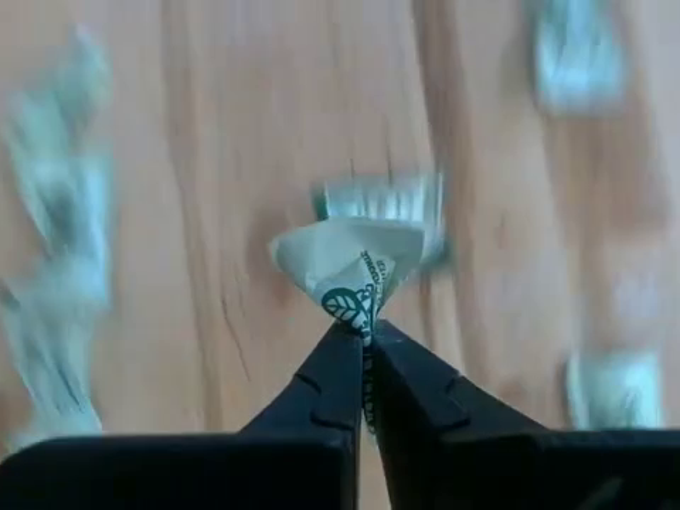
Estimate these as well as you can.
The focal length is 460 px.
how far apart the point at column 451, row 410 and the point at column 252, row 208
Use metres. 0.121 m
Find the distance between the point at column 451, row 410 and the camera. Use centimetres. 6.4 cm
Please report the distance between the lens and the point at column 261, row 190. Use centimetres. 17.0 cm
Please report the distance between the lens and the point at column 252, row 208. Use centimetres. 16.9 cm
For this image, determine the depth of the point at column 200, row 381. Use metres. 0.161 m
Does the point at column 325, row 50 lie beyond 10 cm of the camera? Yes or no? yes
